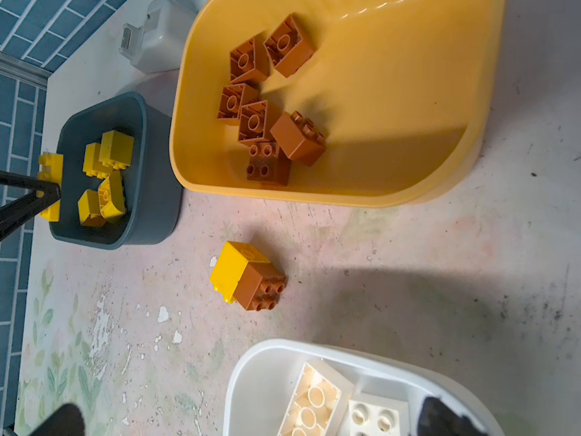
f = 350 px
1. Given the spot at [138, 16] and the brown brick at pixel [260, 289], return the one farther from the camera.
the spot at [138, 16]
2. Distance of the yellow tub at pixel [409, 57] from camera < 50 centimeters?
yes
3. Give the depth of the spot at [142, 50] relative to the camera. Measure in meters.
approximately 0.406 meters
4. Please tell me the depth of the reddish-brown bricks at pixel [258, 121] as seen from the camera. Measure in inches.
approximately 12.0 inches
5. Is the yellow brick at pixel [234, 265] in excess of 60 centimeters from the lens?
no
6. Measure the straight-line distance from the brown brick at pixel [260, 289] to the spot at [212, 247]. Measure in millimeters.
approximately 97 millimeters
